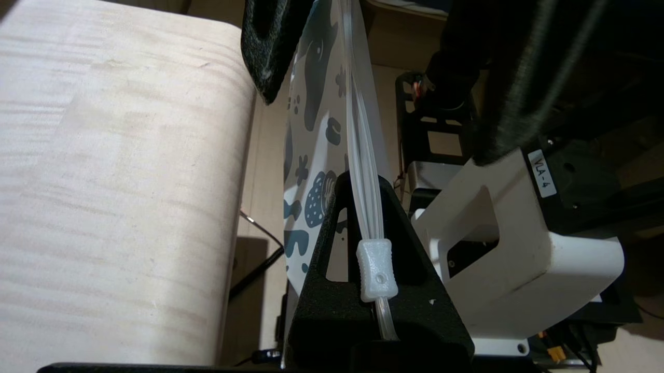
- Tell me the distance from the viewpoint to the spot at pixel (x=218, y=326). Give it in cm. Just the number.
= 22.5
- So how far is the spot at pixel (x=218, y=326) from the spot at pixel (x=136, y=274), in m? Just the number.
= 0.062
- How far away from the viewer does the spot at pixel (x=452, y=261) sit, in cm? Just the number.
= 46.8
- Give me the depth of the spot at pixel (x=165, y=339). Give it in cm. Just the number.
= 19.5
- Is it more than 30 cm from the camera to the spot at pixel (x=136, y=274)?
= No.
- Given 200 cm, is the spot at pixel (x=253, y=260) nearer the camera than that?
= Yes.
